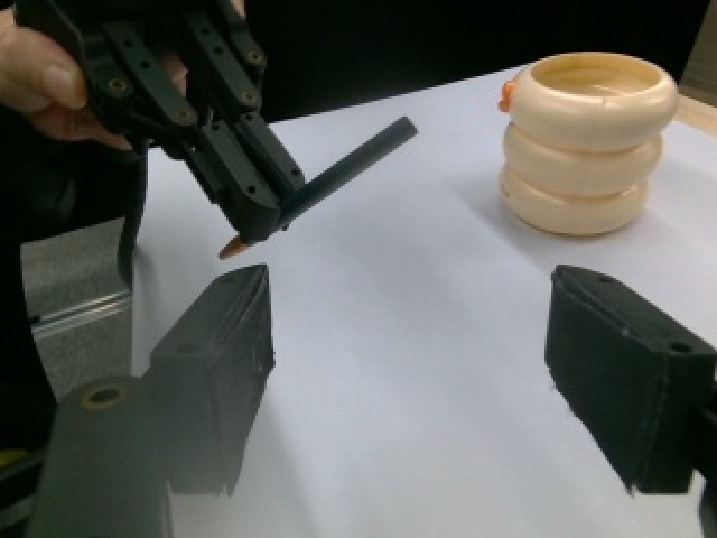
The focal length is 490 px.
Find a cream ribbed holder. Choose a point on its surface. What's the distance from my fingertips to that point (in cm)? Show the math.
Where the fingertips would meet: pixel (407, 296), depth ≈ 11.2 cm
Cream ribbed holder: pixel (588, 101), depth ≈ 27.9 cm
Ahead = object depth - fingertip depth = 27.9 - 11.2 = 16.7 cm
Right of the fingertips ≈ 11.8 cm
Down from the fingertips ≈ -10.2 cm
Straight-line distance = √(ahead² + right² + down²) = √(16.7² + 11.8² + (-10.2)²) = 22.9 cm
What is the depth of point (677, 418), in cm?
6.9
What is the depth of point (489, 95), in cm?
54.8
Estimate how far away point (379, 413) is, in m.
0.246
